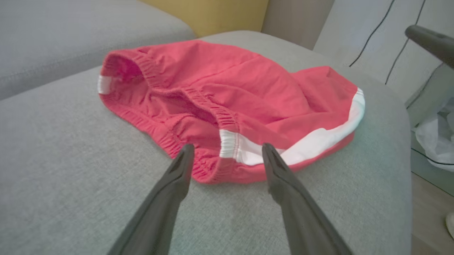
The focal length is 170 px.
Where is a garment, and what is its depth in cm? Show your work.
Location: (251, 103)
Edge pixels: (97, 88), (348, 142)
Size in the image = sqrt((348 - 97)^2 + (142 - 88)^2) = 257 px
True size: about 27.6 cm
Distance = focal length * true size / size in the image = 170 * 27.6 / 257 = 18.3 cm
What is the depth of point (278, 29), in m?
0.735
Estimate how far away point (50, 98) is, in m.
0.199
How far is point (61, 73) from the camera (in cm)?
34.1
